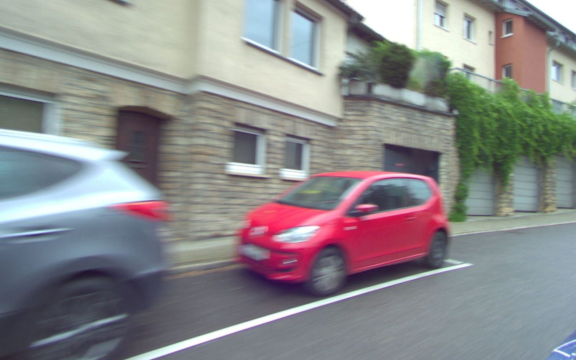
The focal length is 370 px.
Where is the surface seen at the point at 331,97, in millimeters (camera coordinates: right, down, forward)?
(1102, -2047, 9360)

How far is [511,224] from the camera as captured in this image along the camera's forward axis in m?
10.6

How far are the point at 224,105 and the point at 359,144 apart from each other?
410 cm

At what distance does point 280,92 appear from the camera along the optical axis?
7.99 metres

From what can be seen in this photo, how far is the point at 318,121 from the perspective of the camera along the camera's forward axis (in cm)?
936

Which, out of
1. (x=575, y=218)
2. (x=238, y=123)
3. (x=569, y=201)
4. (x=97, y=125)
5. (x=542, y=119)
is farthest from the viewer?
(x=569, y=201)

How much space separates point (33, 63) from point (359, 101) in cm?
728

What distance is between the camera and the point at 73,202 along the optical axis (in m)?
2.45

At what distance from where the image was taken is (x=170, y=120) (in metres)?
7.00

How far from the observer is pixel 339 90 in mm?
9590

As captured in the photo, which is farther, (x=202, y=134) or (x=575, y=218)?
(x=575, y=218)

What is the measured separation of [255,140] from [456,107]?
6680 mm

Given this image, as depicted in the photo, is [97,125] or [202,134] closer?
[97,125]

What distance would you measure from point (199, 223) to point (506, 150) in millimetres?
10560

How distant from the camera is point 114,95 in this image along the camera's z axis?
607 cm

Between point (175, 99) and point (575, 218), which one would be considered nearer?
point (175, 99)

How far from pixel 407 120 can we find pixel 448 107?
184cm

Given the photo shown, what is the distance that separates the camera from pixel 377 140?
976cm

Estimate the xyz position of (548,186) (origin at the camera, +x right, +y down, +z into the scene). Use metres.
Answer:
(9.87, 0.22, 14.36)

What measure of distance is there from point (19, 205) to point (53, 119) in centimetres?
403

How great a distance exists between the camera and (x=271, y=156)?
8.12 meters

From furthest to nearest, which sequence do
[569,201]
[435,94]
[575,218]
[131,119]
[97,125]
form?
[569,201], [575,218], [435,94], [131,119], [97,125]

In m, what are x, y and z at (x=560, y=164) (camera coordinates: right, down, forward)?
(10.65, -0.61, 14.84)
